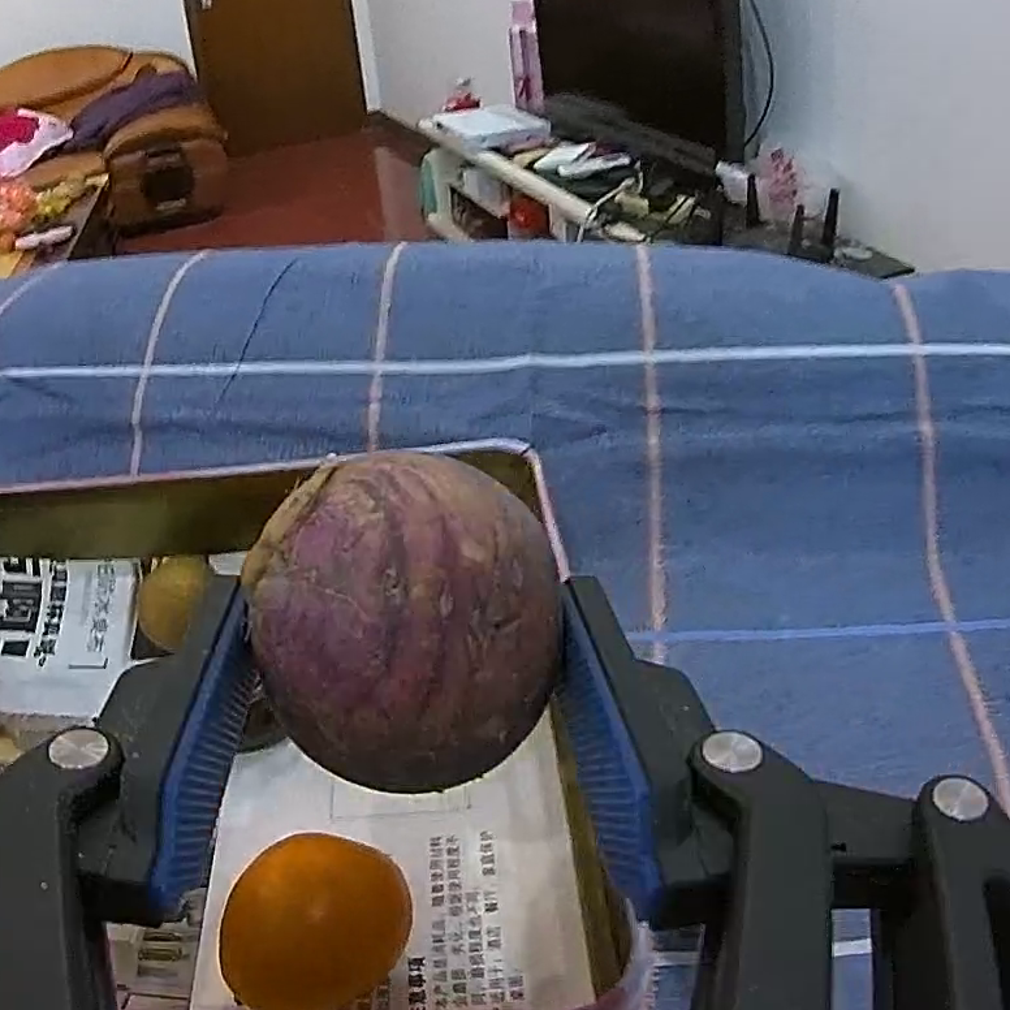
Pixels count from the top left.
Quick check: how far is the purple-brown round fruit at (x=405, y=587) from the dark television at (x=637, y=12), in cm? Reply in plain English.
A string stretched from the purple-brown round fruit at (x=405, y=587) to the dark television at (x=637, y=12) would measure 166.3 cm.
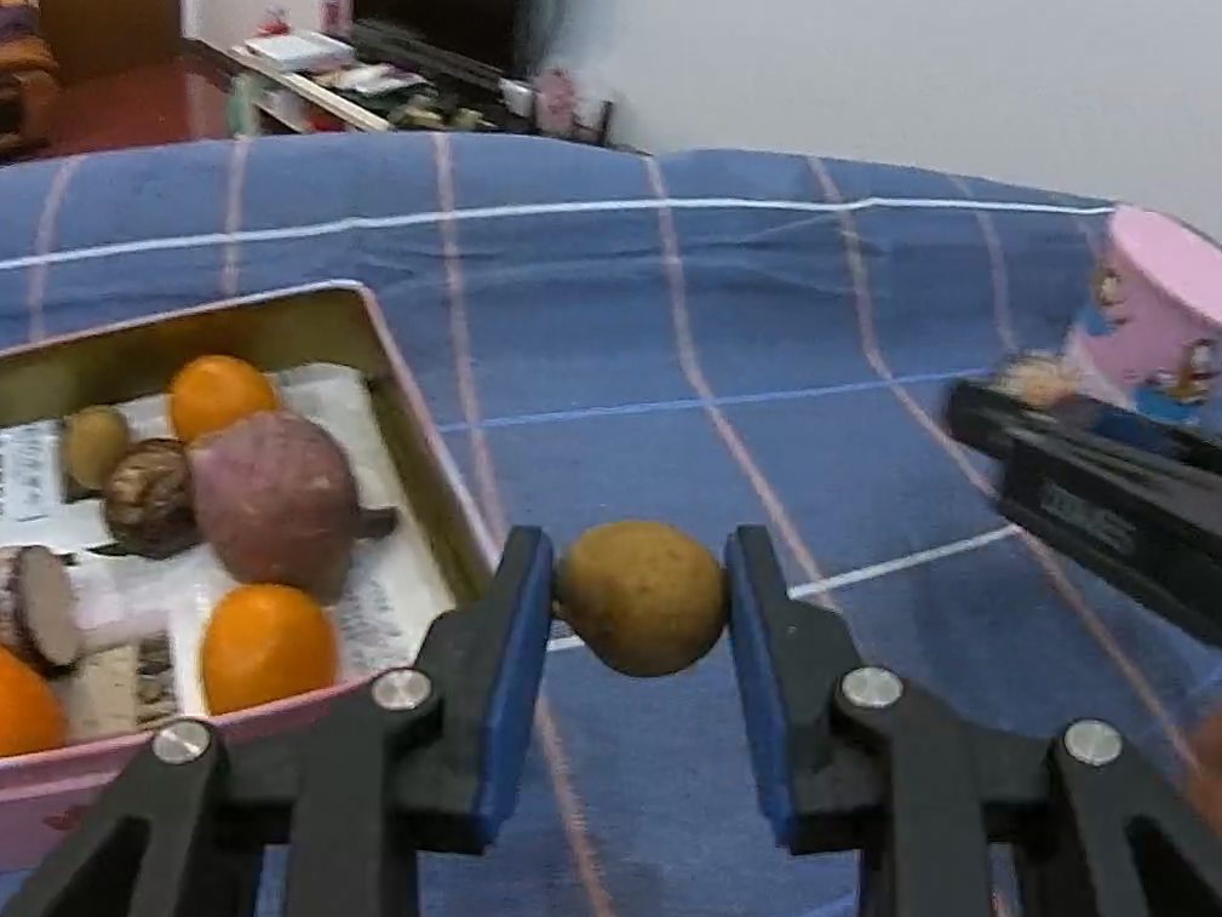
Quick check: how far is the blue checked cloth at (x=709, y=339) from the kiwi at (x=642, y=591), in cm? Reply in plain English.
A string stretched from the blue checked cloth at (x=709, y=339) to the kiwi at (x=642, y=591) would measure 20.5 cm.
